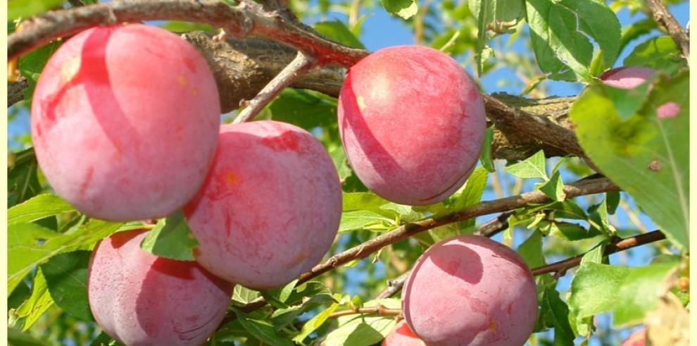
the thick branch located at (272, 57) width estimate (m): 0.018
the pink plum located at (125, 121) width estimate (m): 0.049
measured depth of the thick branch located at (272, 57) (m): 0.434
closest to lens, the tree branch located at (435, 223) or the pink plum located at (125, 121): pink plum
